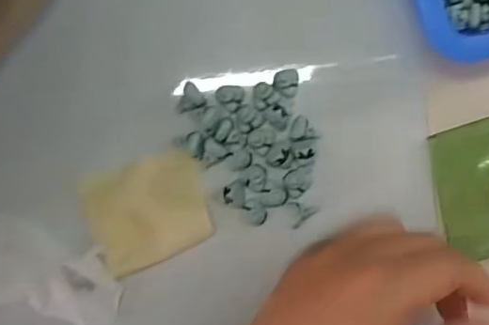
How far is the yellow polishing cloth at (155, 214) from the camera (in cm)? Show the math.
Endpoints: (89, 233), (206, 189)
Real size ≈ 5.7 cm
Size in the image = √((206 - 89)² + (233 - 189)²) = 125 px
Focal length ≈ 530 px
Distance from the camera = focal length · real size / size in the image = 530 · 5.7 / 125 = 24.2 cm
